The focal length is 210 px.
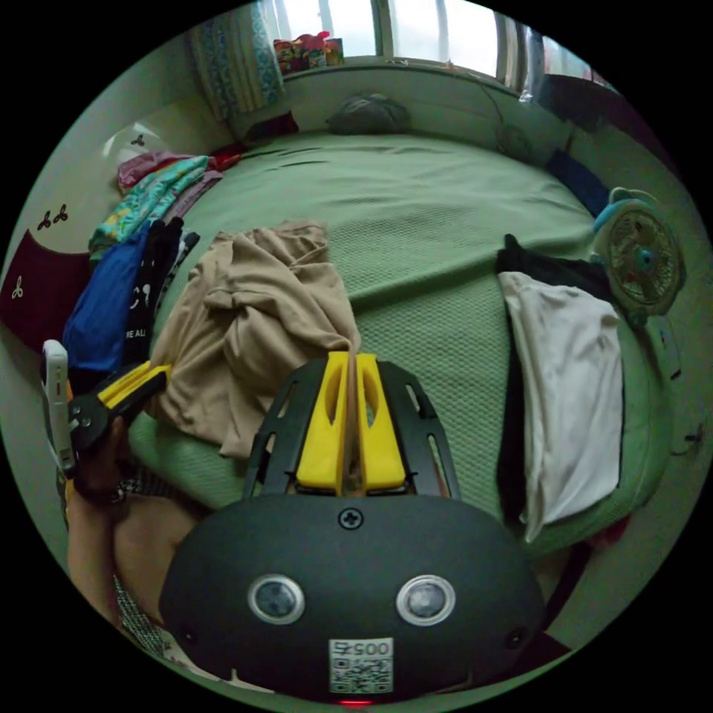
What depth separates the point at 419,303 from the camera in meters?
0.257

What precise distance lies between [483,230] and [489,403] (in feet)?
1.060

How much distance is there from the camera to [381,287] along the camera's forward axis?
0.253 m

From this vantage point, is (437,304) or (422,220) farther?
(422,220)

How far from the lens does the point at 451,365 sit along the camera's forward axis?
0.749 ft

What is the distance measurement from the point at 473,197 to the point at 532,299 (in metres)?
0.354

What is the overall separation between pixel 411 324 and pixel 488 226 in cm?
29.6

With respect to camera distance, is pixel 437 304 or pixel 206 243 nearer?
pixel 437 304

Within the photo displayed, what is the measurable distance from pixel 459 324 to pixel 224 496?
0.370 meters

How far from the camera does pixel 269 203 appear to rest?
38.9cm

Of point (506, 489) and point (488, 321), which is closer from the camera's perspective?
point (506, 489)

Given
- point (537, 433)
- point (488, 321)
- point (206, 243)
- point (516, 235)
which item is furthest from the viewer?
point (206, 243)

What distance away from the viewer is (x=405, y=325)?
0.250m

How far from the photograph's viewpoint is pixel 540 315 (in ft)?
0.612

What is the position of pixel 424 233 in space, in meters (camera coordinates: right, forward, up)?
(0.116, 0.314, 0.223)

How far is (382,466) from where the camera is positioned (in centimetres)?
6.4

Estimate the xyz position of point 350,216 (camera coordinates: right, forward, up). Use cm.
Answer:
(-1.5, 33.4, 27.0)

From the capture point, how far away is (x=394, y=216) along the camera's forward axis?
0.325 meters

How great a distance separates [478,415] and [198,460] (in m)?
0.361

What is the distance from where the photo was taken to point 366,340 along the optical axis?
24.9 centimetres

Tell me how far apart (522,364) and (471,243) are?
0.229 metres

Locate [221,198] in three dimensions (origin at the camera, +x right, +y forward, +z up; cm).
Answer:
(-45.2, 47.0, 53.6)

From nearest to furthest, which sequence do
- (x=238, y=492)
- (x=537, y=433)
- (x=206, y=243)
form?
1. (x=537, y=433)
2. (x=238, y=492)
3. (x=206, y=243)
